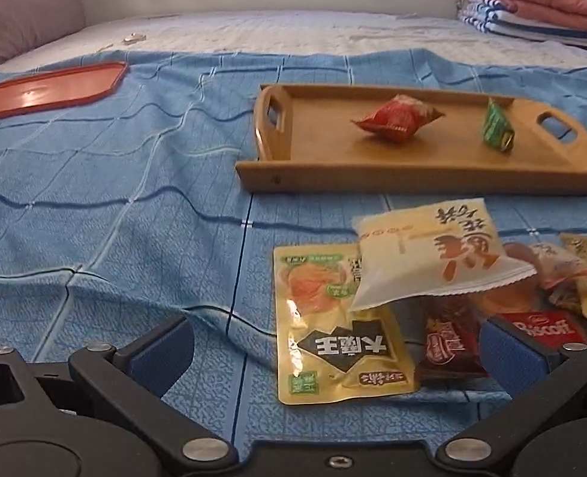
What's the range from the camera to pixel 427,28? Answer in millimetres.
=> about 1281 mm
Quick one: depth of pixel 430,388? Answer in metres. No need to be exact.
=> about 0.19 m
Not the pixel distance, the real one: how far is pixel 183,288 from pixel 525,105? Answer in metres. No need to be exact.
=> about 0.51 m
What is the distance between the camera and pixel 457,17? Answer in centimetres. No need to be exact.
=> about 158 cm
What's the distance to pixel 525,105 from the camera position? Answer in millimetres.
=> about 525 mm
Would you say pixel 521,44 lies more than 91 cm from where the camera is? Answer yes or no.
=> yes
